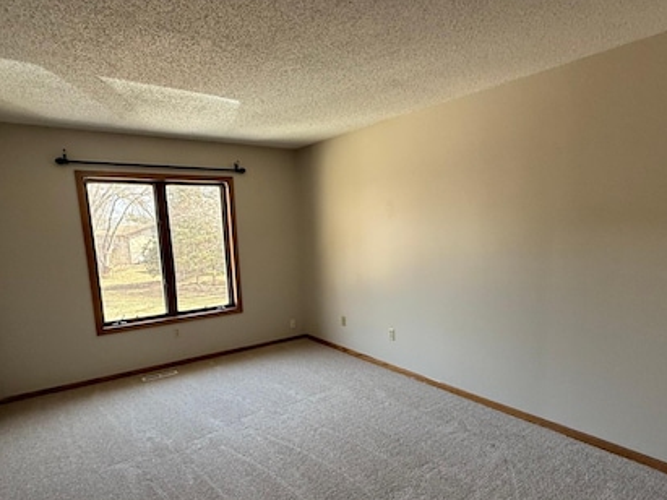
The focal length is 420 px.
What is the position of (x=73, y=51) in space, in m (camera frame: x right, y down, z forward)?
(-1.28, -0.96, 2.27)

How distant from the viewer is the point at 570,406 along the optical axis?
258cm

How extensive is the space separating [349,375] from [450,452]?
1.52 m

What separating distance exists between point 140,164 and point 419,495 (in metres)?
3.71

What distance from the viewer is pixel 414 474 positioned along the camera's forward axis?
2.24m

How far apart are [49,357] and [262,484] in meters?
2.62

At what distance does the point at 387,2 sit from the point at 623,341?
2.16 metres

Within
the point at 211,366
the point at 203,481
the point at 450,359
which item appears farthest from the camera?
the point at 211,366

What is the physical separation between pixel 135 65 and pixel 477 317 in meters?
2.72

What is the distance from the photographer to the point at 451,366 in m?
3.37

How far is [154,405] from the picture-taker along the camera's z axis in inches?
132

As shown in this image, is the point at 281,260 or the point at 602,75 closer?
the point at 602,75

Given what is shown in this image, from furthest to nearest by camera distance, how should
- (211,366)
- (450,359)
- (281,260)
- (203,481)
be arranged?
(281,260) → (211,366) → (450,359) → (203,481)

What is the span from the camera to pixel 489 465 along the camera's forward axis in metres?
2.30

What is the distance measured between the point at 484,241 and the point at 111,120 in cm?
310

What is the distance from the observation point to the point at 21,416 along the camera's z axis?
3244 millimetres

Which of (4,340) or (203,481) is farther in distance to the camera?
(4,340)

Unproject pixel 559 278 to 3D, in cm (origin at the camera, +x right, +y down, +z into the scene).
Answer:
(144, 19, 264)

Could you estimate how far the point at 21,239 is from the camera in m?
3.64

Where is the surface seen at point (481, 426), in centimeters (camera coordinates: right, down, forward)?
(102, 122, 276)

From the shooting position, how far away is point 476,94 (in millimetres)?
3106

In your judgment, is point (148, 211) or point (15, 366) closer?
point (15, 366)

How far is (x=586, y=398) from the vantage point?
2.50m
